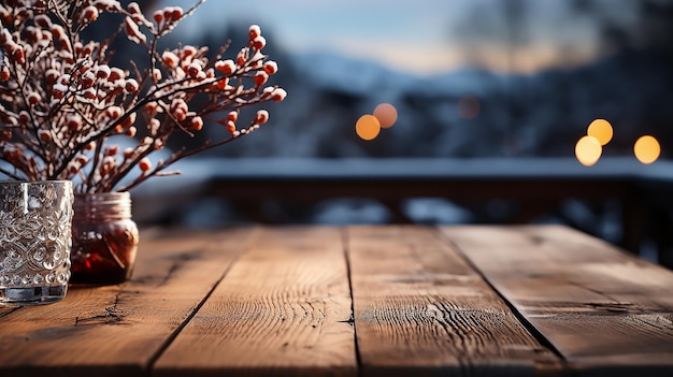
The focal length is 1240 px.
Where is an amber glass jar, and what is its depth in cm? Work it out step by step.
Position in the image: (102, 238)
Opposite edges: (100, 284), (105, 192)
Size in the image = √((105 − 100)² + (284 − 192)²) = 92 px
True size ≈ 10.3 cm
Distance from the camera = focal length × true size ÷ size in the image = 1240 × 10.3 ÷ 92 = 138.8 cm
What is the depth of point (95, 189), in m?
1.433
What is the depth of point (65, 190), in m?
1.276
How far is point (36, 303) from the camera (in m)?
1.266
